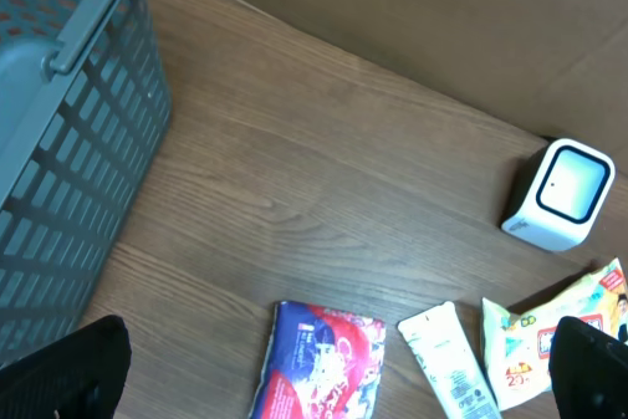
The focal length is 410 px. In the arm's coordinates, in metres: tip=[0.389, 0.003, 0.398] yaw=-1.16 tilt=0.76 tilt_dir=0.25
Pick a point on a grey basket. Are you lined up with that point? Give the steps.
Grey basket: pixel (54, 102)
Where the gripper would land if it went straight down: (280, 322)
Gap right in the image ~ -0.153 m
Gap up in the image ~ 0.132 m
Image right, in the arm's axes = (cos(yaw), sin(yaw)) = (cos(-1.16), sin(-1.16)) = (0.399, -0.917)
Image up, in the arm's axes = (-sin(yaw), cos(yaw)) = (0.917, 0.399)
Move = gap right * image right + gap up * image up = -0.153 * (0.399, -0.917) + 0.132 * (0.917, 0.399) = (0.060, 0.193) m
New position = tip + move = (0.389, 0.003) + (0.060, 0.193) = (0.449, 0.196) m
Length of the move = sqrt(0.060**2 + 0.193**2) = 0.202 m
Lined up (within 0.02 m)? 0.202 >= 0.02, so no
